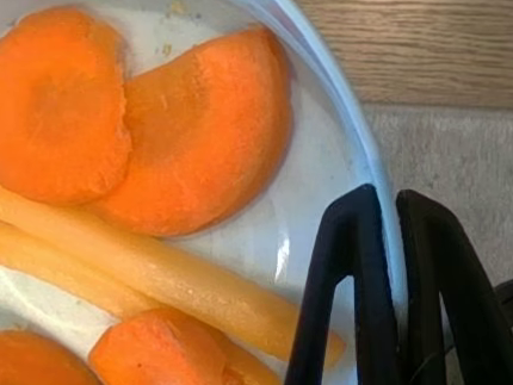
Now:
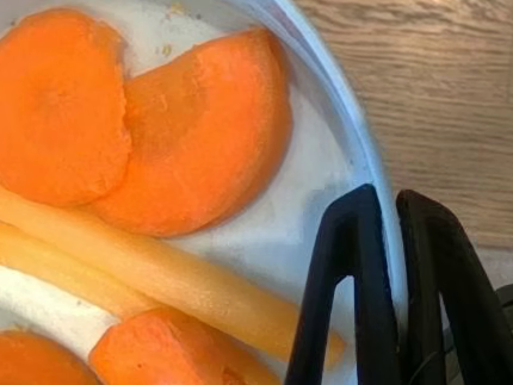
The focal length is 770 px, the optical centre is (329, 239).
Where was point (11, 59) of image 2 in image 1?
moved
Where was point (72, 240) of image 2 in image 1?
moved
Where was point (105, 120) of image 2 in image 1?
moved
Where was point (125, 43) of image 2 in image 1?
moved
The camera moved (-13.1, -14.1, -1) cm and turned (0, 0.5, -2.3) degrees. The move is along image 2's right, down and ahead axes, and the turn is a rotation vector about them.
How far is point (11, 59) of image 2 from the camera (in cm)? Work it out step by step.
In image 1: it moved, so can't triangulate
Depth by eye ≈ 14.3 cm
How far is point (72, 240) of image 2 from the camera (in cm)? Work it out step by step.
In image 1: it moved, so can't triangulate
Depth by eye ≈ 14.7 cm
